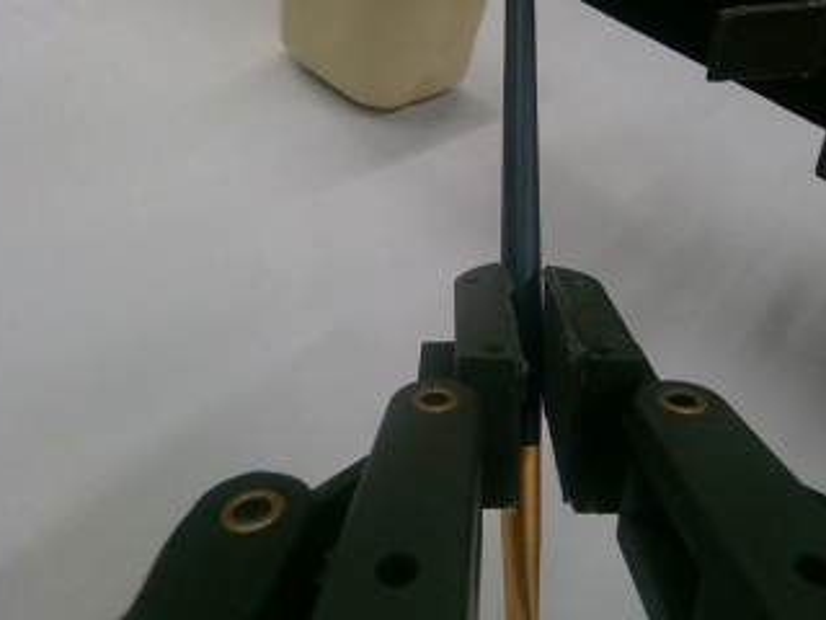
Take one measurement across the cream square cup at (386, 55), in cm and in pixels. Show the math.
Actual size ≈ 9.4 cm
Edges: (290, 55), (471, 55)
Size in pixels = 471 - 290 = 181 px
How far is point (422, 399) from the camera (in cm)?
7.4
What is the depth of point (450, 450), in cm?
6.5
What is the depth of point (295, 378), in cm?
17.9
